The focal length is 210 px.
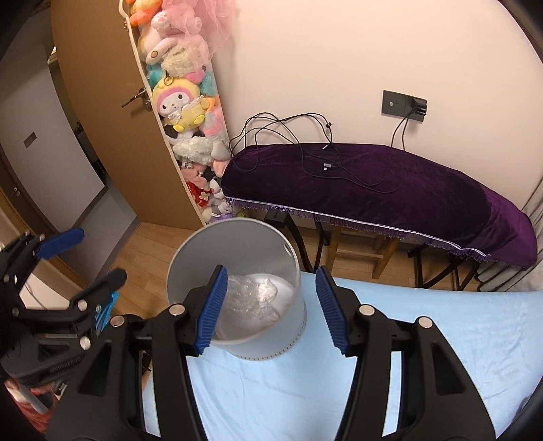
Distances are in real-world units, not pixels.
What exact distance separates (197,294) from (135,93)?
1.020 metres

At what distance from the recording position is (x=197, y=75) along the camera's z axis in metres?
0.513

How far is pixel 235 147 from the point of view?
0.873 meters

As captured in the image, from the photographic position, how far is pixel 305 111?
0.705 m

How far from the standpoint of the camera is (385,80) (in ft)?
1.678

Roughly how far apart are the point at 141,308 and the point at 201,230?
3.706 ft

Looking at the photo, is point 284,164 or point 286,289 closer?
point 286,289

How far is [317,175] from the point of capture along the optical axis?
0.651m

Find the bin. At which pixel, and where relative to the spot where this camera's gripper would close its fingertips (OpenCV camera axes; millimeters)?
(204, 258), offset (-140, 45, 280)

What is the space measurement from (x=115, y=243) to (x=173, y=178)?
106.9cm

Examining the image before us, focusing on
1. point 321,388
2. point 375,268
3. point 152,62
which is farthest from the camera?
point 375,268

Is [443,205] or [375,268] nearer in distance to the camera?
[443,205]

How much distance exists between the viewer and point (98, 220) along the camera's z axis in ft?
5.873

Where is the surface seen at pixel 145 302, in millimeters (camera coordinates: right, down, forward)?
(-808, 538, 1087)

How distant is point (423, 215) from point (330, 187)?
1.041 feet

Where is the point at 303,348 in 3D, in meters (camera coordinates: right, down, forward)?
(0.082, 0.326, 0.448)

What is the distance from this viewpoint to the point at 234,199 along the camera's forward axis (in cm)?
77.5

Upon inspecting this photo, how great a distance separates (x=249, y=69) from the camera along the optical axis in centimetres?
63.1
